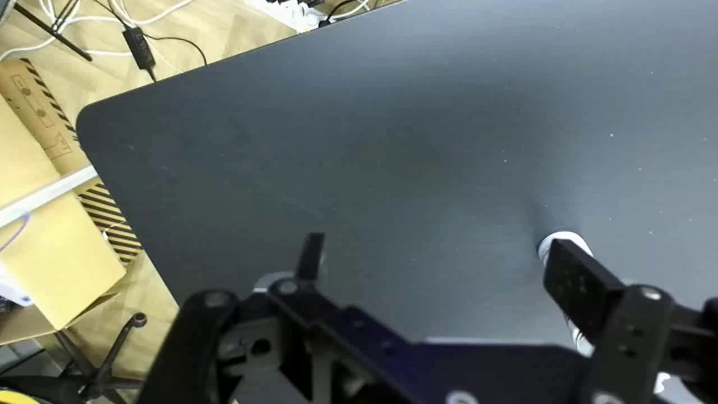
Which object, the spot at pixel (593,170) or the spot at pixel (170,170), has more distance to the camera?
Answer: The spot at pixel (170,170)
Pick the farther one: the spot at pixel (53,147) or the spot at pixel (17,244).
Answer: The spot at pixel (53,147)
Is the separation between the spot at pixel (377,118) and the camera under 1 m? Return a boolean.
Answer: True
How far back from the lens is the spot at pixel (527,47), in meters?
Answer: Approximately 0.460 m
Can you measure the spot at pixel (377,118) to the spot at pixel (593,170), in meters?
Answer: Approximately 0.278 m
